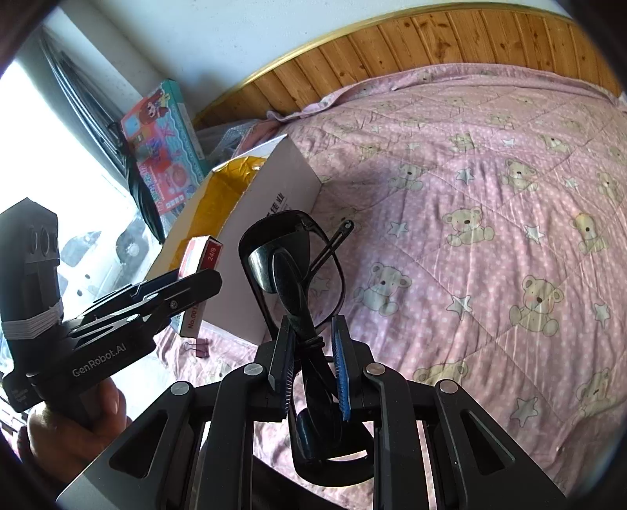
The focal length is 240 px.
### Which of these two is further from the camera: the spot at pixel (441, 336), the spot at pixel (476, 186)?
The spot at pixel (476, 186) is further away.

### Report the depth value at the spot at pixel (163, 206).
32.2 inches from the camera.

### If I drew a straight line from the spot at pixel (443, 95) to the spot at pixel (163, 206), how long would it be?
Around 39.5 inches, point to point.

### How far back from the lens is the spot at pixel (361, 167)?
15.9 inches, roughly.

